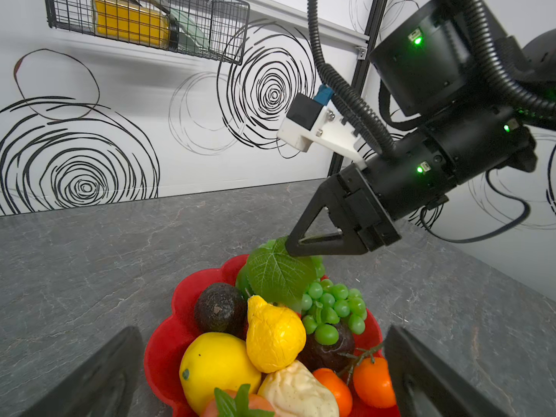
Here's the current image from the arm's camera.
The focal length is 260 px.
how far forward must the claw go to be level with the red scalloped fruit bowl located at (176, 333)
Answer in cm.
12.2
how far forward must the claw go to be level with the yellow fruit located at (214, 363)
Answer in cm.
7.3
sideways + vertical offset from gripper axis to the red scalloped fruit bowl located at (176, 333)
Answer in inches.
left: 3.6 and down: 6.4
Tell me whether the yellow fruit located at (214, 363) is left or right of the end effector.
left
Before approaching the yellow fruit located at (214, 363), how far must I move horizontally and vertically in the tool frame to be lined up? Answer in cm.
left: 4.1 and down: 13.3
